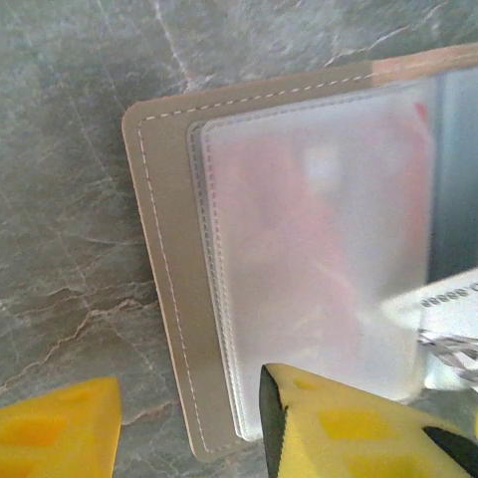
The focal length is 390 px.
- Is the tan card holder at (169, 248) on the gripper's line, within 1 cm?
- no
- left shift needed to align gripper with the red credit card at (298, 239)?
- no
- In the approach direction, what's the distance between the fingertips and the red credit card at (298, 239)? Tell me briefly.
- Looks like 2.2 cm.
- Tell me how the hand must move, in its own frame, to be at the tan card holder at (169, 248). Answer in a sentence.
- It's 0.5 cm to the left, 2.6 cm up and 2.2 cm forward.
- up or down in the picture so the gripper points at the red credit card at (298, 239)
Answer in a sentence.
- Go up.
